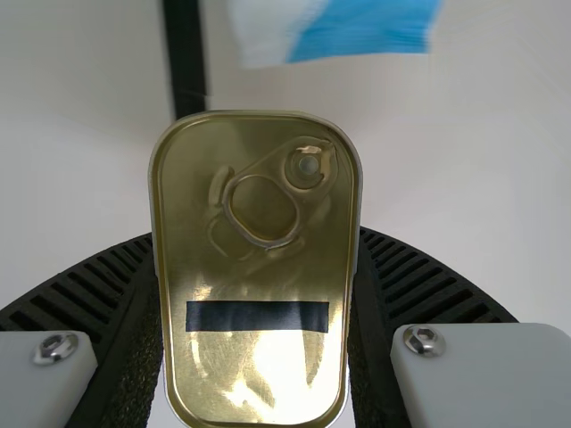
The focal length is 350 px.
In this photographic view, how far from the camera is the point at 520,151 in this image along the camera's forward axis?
0.197 metres

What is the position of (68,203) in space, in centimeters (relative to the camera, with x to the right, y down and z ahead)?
(-11.7, -0.5, 18.7)

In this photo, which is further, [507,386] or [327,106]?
[327,106]

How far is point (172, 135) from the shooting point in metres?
0.082

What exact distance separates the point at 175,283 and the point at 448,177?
0.545 ft

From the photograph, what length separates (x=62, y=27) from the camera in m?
0.168

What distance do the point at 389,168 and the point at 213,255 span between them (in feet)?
0.441

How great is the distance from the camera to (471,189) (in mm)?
200

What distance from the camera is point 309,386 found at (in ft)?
0.309

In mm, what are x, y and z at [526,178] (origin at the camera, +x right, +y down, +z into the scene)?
(139, -20, 201)

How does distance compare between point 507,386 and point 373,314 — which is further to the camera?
point 373,314

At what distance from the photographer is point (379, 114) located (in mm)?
187

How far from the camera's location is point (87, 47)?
17.1 cm

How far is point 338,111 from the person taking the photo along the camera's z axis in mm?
185

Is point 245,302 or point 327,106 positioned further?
point 327,106

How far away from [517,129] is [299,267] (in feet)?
0.572

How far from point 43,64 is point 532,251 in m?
0.290

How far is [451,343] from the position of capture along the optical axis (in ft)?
0.202

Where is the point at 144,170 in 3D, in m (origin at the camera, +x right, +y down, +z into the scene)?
(-0.075, -0.023, 0.186)

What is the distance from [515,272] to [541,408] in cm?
19.3

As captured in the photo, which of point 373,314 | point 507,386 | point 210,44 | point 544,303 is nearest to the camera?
point 507,386

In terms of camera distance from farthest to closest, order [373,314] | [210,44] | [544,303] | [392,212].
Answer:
[544,303], [392,212], [210,44], [373,314]

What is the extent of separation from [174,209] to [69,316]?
0.032m
